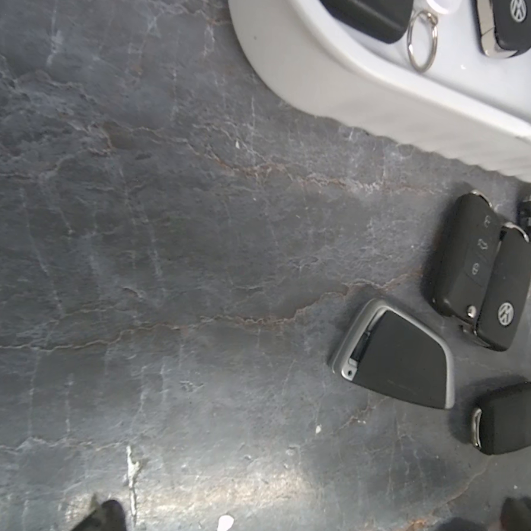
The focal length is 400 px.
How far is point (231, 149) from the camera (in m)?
0.167
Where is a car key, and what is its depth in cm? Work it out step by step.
Position in the image: (514, 414)
Opposite edges: (506, 388), (521, 448)
Apparent span = sqrt((521 - 506)^2 + (448 - 388)^2) = 62 px
Real span ≈ 3.6 cm
Depth = focal length * real span / apparent span = 400 * 3.6 / 62 = 23.2 cm
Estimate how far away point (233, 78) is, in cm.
16.6
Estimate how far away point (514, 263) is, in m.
0.228
